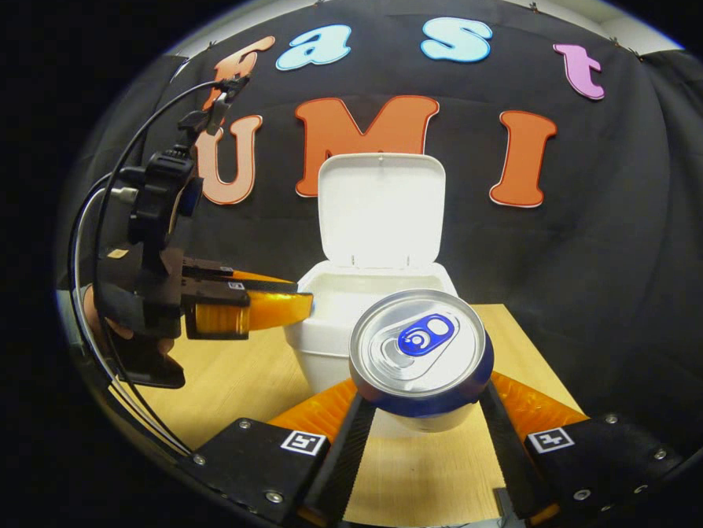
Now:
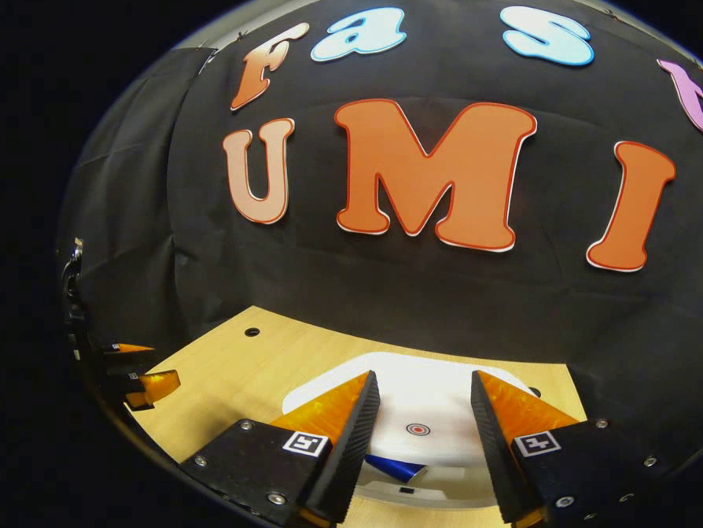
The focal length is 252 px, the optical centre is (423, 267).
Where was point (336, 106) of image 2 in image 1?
[296, 104]
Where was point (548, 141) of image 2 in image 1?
[449, 117]
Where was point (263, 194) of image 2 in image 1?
[231, 179]
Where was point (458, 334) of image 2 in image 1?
hidden
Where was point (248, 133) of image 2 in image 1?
[220, 129]
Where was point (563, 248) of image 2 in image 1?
[470, 193]
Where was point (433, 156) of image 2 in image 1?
[367, 135]
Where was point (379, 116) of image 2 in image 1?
[329, 110]
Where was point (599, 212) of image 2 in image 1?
[495, 164]
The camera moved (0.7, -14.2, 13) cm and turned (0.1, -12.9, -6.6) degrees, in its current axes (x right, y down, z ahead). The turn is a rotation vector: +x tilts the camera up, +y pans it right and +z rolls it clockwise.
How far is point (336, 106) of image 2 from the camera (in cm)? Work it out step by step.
Same point in image 1: (296, 104)
Lens distortion: too large to triangulate
Depth by eye ≈ 35.9 cm
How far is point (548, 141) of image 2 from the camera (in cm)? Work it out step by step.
Same point in image 1: (449, 117)
Lens distortion: too large to triangulate
Depth by eye ≈ 31.7 cm
